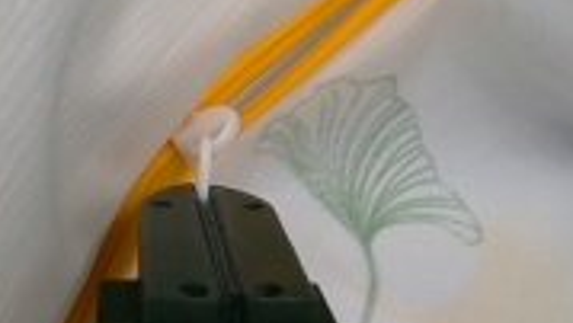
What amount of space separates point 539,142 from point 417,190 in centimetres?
4.4

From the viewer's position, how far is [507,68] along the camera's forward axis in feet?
0.585

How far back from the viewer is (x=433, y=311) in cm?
15.0

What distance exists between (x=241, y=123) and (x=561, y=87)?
0.095 m

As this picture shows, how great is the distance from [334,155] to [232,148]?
0.87 inches

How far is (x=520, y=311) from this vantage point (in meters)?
0.160

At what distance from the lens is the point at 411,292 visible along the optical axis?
0.150 meters

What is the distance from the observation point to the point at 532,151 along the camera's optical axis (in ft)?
0.604

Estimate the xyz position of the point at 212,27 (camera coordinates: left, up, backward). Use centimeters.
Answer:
(1.3, 2.2, -12.0)

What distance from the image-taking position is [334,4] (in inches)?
5.62

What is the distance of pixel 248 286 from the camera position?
0.079 m

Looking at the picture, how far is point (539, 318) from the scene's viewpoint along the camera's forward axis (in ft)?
0.529

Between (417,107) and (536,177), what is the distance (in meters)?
0.042

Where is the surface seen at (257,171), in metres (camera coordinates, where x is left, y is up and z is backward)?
(0.006, -0.002, -0.130)

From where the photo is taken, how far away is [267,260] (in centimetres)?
8.6

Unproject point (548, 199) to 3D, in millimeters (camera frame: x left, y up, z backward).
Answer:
(-61, -10, -180)

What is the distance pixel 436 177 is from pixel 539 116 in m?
0.040

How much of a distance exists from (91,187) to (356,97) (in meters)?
0.065
